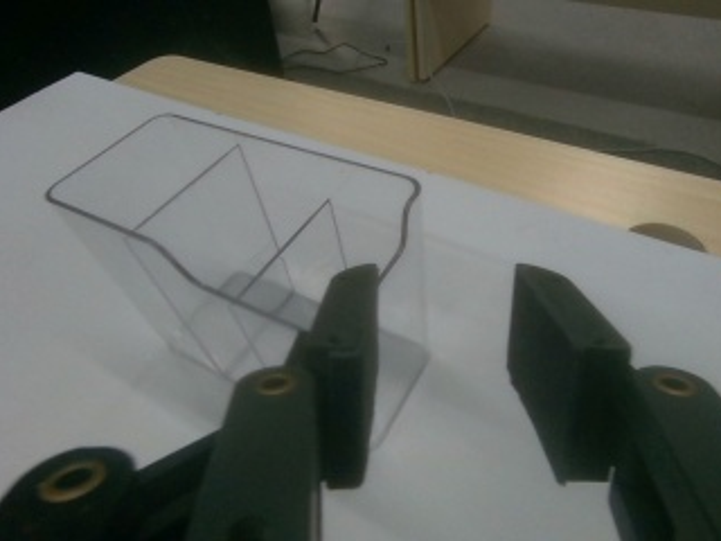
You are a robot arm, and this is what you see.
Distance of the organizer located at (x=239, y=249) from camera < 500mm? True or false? true
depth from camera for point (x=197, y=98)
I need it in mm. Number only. 483
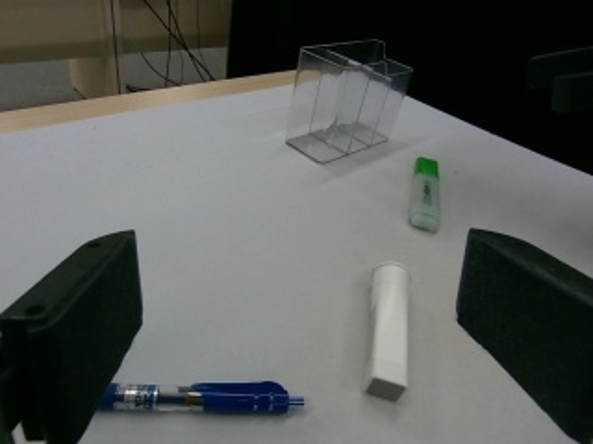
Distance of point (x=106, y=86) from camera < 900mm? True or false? false
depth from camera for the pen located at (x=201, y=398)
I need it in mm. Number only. 195
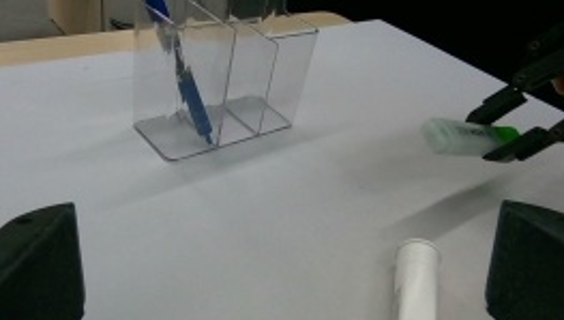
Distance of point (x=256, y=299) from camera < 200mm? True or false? false
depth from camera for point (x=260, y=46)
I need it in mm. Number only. 327
